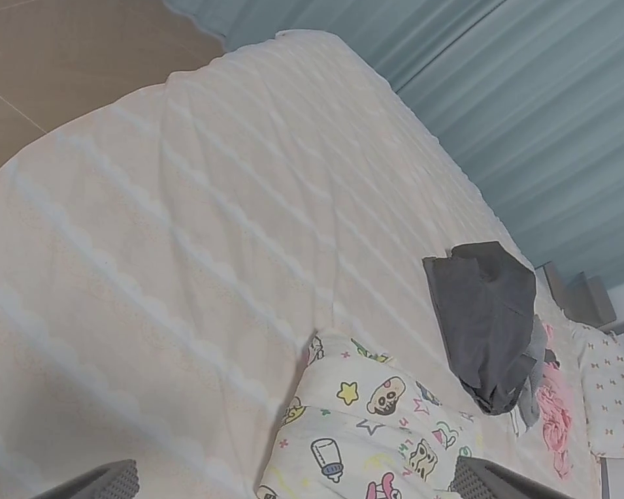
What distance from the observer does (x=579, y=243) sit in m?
1.605

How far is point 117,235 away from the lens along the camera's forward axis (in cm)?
26.8

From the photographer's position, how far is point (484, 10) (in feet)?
3.630

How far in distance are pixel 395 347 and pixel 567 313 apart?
5.458 feet

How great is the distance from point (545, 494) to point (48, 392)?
25.8cm

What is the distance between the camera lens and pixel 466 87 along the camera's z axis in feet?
4.336

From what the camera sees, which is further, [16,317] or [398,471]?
[398,471]

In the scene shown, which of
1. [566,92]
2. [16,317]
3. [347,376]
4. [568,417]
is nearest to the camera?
[16,317]

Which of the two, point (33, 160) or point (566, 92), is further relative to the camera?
point (566, 92)

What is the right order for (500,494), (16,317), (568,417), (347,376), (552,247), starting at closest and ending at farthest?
(500,494)
(16,317)
(347,376)
(568,417)
(552,247)

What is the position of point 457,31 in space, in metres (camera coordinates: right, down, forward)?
(0.572, -0.870, 1.185)

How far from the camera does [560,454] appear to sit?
0.679 metres

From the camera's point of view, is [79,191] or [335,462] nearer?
[335,462]

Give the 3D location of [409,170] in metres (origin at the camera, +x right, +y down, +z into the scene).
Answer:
(0.231, -0.190, 0.796)

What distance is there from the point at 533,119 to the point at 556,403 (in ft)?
3.867

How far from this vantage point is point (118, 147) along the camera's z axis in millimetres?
316

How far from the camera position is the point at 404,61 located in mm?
1323

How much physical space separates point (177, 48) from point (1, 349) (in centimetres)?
145.0

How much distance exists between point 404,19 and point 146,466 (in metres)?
1.570

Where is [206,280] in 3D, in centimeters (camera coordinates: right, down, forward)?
(-9.7, 2.7, 30.4)

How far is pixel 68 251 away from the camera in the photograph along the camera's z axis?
0.760ft

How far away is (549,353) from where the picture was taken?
843mm

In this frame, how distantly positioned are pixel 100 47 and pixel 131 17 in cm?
33.7
